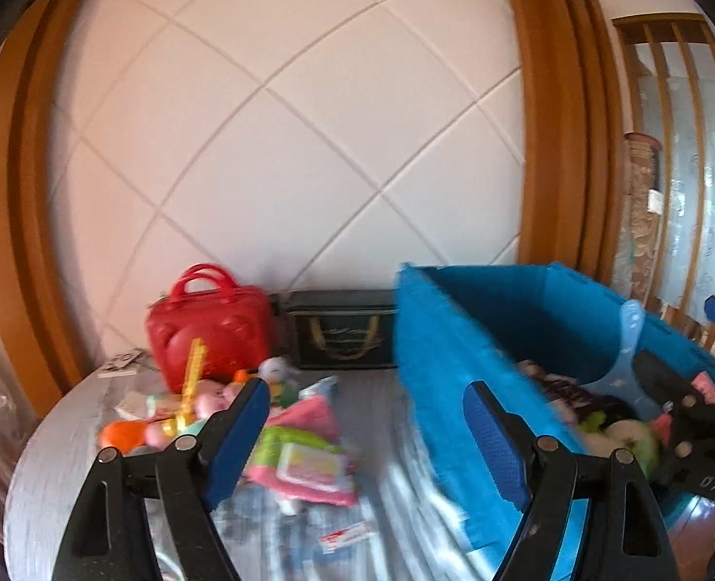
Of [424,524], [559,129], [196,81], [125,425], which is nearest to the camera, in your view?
[424,524]

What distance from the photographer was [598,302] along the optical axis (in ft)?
1.476

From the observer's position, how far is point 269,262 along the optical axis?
74.7 centimetres

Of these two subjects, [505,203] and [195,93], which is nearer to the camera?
[195,93]

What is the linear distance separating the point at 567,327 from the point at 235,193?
83.9 centimetres

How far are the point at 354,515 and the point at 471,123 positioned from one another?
0.948 m

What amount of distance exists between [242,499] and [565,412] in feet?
1.671

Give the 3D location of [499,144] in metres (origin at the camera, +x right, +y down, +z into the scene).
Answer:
(0.420, -0.443, 0.743)

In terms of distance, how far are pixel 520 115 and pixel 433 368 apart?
84.1 centimetres

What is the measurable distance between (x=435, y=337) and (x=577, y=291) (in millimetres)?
393

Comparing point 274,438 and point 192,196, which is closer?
point 274,438

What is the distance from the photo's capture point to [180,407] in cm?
44.5

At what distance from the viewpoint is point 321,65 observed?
0.590 metres

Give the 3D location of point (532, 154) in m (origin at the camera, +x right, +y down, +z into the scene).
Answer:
(0.488, -0.390, 0.675)

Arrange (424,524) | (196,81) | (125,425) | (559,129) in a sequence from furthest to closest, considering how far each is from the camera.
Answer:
(559,129) → (196,81) → (125,425) → (424,524)

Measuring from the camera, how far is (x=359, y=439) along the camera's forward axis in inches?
20.03

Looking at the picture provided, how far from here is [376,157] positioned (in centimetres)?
70.6

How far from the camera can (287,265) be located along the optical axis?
0.759m

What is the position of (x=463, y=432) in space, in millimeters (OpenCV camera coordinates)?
(120, 160, 295)

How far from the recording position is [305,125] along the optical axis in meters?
0.646

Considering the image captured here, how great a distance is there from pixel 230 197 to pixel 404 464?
0.695 m

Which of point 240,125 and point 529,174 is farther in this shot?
point 529,174

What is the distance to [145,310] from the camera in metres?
0.708
